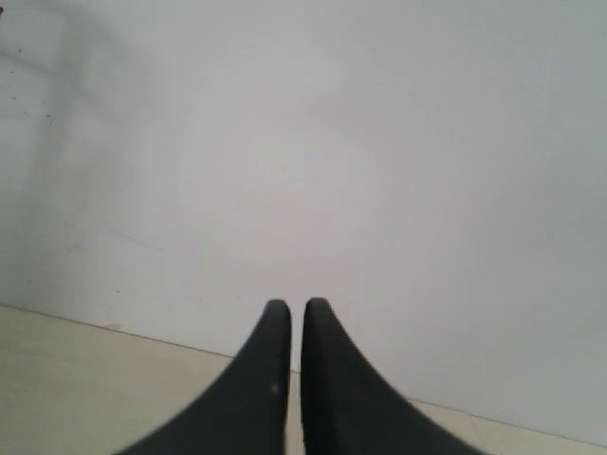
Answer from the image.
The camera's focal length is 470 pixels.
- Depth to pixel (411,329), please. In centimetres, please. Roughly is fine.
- About 65 cm from the camera.
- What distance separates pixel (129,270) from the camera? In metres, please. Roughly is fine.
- 0.56 m or so.
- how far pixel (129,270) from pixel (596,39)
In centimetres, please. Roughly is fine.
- It's about 55 cm.
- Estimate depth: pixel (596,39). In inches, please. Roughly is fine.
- I'd say 17 in.
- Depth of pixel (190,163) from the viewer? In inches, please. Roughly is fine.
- Pixel (190,163) sits about 19 in away.
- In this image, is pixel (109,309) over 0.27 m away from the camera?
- yes
